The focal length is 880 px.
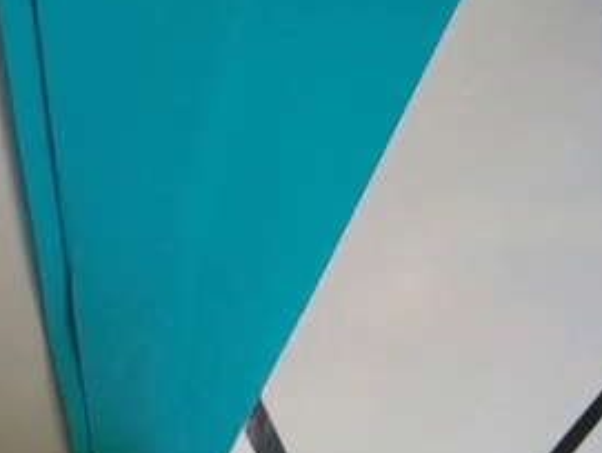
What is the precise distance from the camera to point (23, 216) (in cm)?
8.6

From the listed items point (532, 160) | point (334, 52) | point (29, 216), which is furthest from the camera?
point (532, 160)

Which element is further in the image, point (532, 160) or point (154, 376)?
point (532, 160)

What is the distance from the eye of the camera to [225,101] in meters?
0.102

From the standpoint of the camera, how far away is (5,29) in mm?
84

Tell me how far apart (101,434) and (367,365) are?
40 millimetres

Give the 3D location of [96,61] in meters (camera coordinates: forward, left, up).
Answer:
(0.091, 0.022, 0.018)

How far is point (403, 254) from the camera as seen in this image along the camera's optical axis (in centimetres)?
12.2

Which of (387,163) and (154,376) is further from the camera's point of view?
(387,163)

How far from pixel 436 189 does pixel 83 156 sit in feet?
0.183

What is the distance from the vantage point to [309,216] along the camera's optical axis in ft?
0.364

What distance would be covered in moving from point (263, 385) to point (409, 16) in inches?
2.14

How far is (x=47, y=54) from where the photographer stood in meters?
0.087

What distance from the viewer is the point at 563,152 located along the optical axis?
0.484 ft

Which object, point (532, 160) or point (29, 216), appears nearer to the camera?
point (29, 216)

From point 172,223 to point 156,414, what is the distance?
0.021 meters

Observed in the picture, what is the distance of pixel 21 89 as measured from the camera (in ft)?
0.280

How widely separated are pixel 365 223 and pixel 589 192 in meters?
0.052

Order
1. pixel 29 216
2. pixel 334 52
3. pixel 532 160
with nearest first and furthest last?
pixel 29 216
pixel 334 52
pixel 532 160

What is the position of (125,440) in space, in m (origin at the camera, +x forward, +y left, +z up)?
(0.093, 0.019, -0.023)

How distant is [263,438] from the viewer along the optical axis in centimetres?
10.6

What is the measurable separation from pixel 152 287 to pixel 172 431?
1.6 cm

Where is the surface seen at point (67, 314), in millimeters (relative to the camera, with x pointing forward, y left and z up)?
(89, 24, -9)
